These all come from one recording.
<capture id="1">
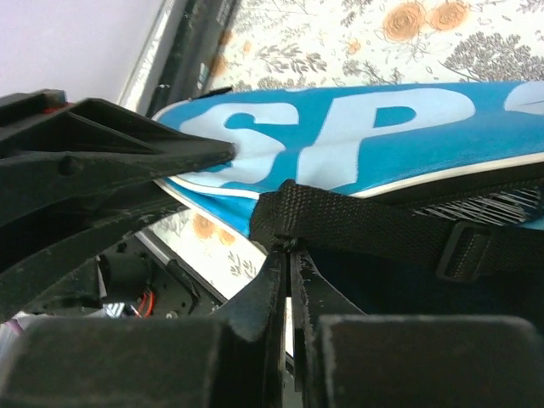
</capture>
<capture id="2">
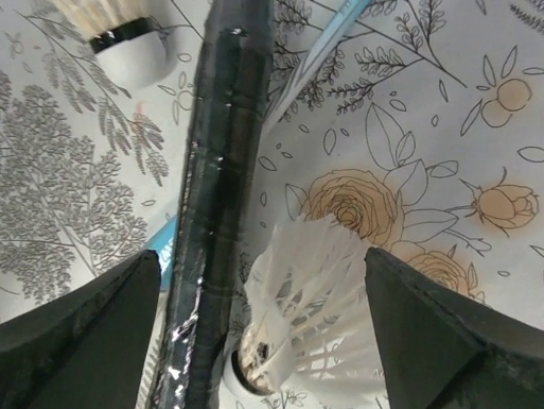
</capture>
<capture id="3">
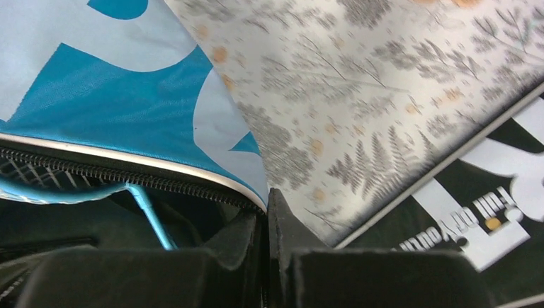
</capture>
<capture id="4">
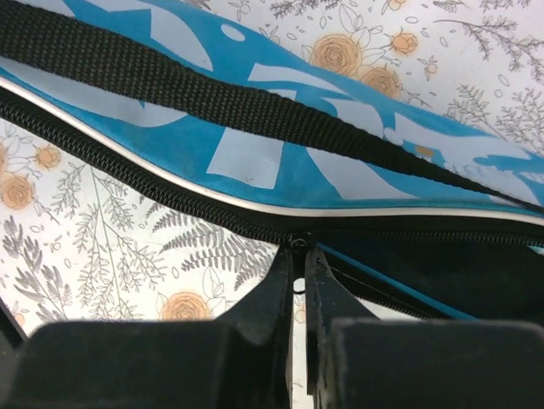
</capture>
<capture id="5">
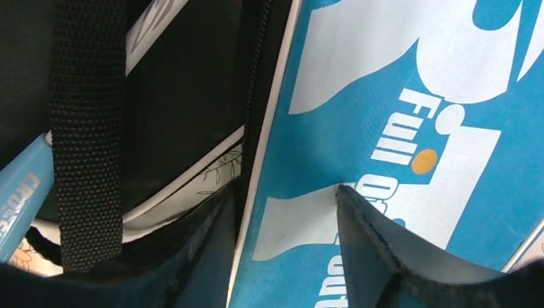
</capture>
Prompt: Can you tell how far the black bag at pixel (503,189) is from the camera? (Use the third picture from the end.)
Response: 29.8 centimeters

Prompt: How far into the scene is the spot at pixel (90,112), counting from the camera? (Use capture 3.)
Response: 11.5 centimeters

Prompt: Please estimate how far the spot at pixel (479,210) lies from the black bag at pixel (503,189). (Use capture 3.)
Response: 2.9 centimeters

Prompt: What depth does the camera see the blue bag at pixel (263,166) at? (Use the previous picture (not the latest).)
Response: 14.3 centimeters

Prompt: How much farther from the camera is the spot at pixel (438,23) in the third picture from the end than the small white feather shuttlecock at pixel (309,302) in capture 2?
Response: 12.9 centimeters

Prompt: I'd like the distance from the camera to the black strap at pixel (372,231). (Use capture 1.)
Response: 13.2 centimeters

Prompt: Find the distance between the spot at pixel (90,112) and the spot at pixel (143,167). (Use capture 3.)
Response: 3.5 centimeters

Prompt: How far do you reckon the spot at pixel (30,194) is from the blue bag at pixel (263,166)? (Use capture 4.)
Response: 26.2 centimeters

